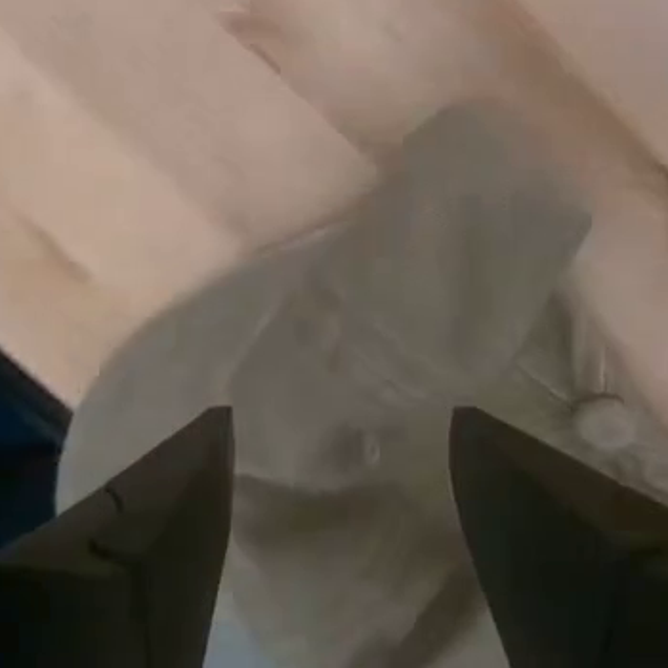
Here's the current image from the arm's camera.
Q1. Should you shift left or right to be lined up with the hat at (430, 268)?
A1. right

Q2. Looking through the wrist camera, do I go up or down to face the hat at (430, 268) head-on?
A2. up

